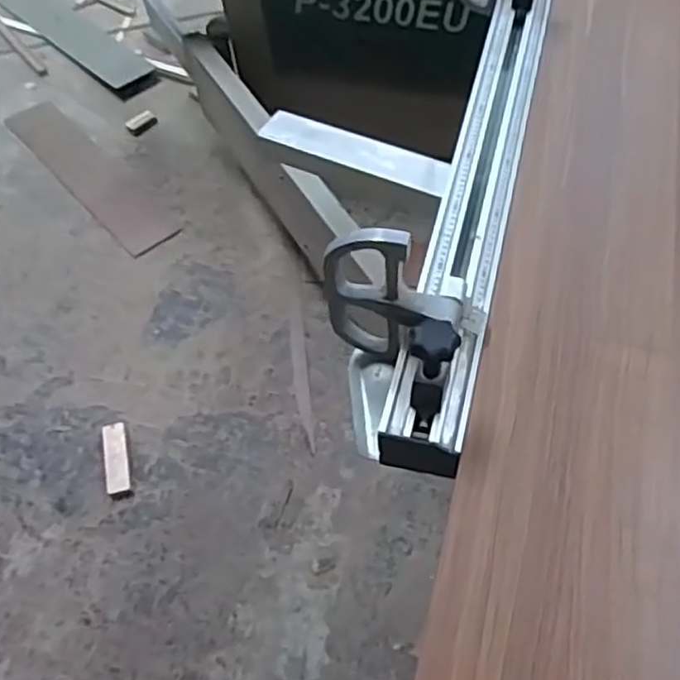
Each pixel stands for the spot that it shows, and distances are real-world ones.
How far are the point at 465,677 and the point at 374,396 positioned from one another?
1.074ft

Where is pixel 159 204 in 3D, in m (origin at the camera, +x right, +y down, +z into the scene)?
(-0.553, -0.407, 2.169)

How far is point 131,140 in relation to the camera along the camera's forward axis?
2355 mm

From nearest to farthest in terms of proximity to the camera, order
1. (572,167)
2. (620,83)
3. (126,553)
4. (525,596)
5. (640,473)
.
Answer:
(525,596) → (640,473) → (572,167) → (620,83) → (126,553)

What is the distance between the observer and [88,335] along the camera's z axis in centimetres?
188.1

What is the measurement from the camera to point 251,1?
1.867 metres

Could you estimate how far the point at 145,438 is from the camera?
5.533ft

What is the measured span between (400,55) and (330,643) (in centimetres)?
146.1

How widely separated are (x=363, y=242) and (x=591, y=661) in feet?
1.422

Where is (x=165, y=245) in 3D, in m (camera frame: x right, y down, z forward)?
(-0.517, -0.273, 2.091)

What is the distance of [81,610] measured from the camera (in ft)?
4.638

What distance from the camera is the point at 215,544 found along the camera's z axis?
150.6 cm

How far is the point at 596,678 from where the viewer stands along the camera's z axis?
0.508 metres

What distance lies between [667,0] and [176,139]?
1.669 metres

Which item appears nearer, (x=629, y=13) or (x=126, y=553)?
(x=629, y=13)

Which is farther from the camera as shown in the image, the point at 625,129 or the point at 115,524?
the point at 115,524

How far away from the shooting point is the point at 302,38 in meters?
1.868

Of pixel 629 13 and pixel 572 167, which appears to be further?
pixel 629 13

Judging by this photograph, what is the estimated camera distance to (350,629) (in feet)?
4.480

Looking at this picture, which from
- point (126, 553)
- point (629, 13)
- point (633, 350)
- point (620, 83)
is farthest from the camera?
point (126, 553)

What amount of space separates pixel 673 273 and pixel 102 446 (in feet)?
4.528

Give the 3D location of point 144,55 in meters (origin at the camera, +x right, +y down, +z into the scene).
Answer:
(-0.697, -1.015, 2.591)

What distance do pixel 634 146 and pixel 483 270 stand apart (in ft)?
0.979
